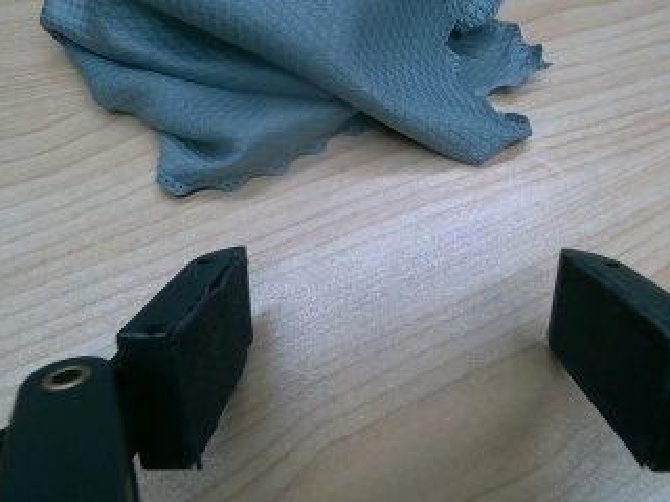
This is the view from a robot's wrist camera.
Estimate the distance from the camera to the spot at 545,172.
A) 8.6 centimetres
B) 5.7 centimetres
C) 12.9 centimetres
C

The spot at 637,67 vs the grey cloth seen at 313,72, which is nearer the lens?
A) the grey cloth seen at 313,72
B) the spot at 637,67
A

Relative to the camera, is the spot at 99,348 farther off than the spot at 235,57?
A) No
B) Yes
A

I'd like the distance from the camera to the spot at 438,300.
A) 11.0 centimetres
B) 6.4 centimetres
A

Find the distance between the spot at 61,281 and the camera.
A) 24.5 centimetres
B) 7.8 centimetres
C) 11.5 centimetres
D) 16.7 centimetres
C

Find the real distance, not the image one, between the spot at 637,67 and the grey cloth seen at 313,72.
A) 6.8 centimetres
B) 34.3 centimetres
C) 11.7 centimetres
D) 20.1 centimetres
C

